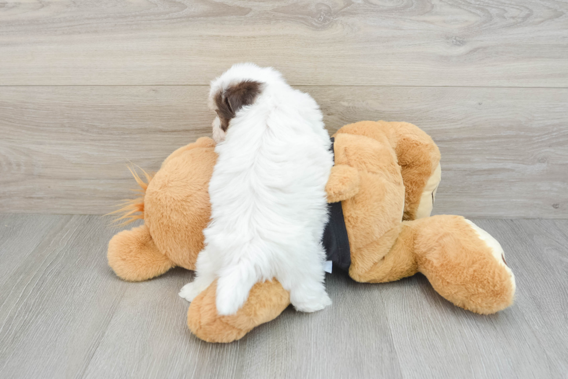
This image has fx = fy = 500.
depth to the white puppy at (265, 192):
52.6 centimetres
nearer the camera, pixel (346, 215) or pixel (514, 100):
Pixel (346, 215)
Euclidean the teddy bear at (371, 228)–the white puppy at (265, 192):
13.5 centimetres
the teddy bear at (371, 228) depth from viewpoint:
57.4 centimetres
